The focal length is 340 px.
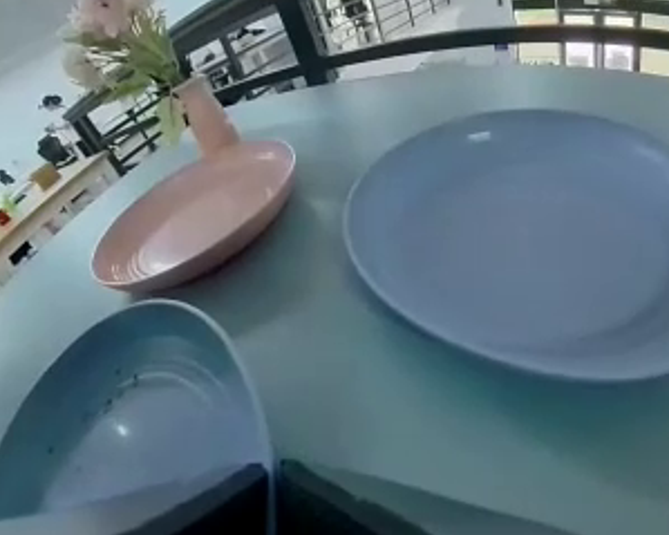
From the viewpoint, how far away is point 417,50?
2.085ft

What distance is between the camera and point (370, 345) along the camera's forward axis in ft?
0.62

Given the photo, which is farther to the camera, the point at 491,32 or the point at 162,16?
the point at 491,32

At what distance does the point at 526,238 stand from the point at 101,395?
0.962ft

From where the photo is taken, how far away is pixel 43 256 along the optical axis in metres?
0.51

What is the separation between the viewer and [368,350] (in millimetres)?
186

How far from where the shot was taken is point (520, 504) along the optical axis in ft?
0.36

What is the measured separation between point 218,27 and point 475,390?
96.9 centimetres

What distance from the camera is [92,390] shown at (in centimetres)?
17.6

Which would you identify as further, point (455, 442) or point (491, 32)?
point (491, 32)

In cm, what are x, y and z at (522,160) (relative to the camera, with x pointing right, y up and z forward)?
(15.6, 9.0, 26.7)

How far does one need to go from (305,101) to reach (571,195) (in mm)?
511

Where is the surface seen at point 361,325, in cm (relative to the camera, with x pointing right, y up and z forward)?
(1.6, -3.4, 20.0)

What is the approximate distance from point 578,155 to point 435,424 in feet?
0.80

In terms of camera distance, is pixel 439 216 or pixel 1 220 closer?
pixel 439 216

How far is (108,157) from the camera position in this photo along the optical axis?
1312 millimetres

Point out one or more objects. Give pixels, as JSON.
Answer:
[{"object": "plate", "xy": [121, 419]}]

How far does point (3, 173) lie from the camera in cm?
405.7
